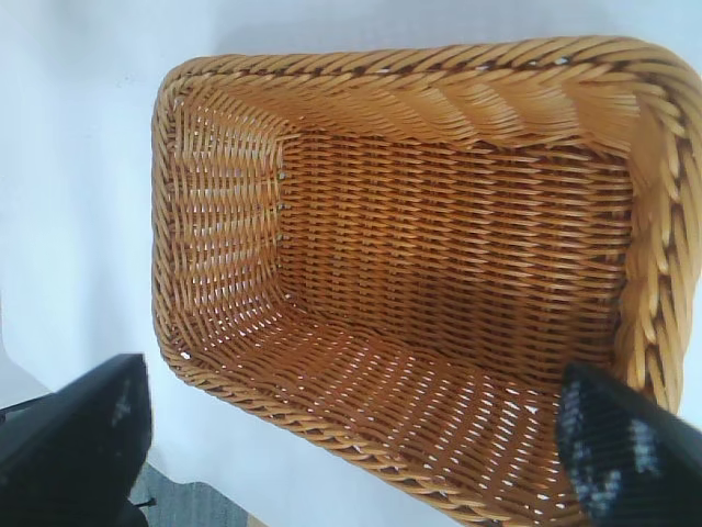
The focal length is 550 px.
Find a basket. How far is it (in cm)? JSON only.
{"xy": [166, 220], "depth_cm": 33.6}
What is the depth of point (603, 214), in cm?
25.9
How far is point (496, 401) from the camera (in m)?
0.287
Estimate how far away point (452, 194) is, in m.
0.302
